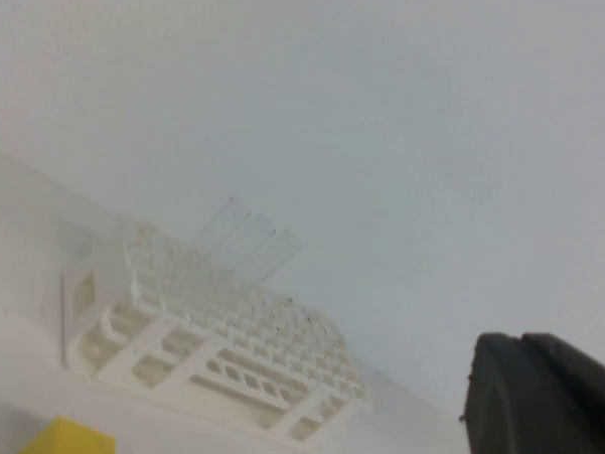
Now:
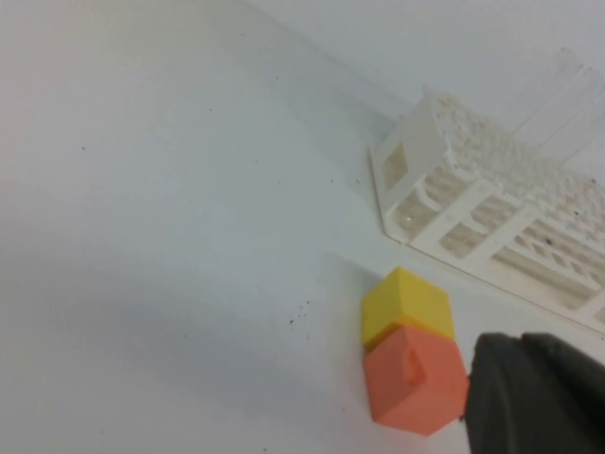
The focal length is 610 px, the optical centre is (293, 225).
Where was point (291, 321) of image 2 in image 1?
out of view
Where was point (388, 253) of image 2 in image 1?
[65, 392]
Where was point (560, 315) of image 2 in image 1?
[254, 435]
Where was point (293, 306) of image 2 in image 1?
out of view
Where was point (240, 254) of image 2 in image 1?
out of view
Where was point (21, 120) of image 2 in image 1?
out of view
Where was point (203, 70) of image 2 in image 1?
out of view
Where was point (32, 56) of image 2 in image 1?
out of view
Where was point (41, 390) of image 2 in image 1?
out of view
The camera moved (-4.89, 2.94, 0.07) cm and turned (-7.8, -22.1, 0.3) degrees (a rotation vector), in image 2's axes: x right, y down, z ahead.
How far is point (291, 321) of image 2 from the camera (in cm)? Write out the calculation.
Match in image 1: out of view, so can't triangulate
Depth ≈ 31.9 cm
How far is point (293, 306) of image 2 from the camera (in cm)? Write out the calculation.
Match in image 1: out of view, so can't triangulate
Depth ≈ 32.9 cm
